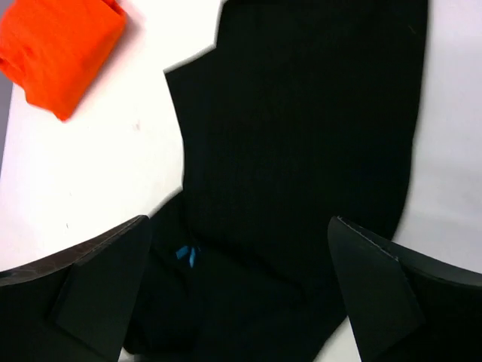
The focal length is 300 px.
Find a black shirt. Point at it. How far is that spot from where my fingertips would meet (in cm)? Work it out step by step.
Where the fingertips would meet: pixel (233, 217), depth ≈ 14.9 cm
Black shirt: pixel (301, 151), depth ≈ 32.7 cm
Forward = object depth − fingertip depth = 32.7 − 14.9 = 17.8 cm
Right of the fingertips ≈ 7.1 cm
Down from the fingertips ≈ -5.0 cm
Total distance = √(forward² + right² + down²) = √(17.8² + 7.1² + (-5.0)²) = 19.8 cm
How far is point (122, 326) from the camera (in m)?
0.114
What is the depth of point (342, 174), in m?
0.312
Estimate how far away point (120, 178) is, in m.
0.432
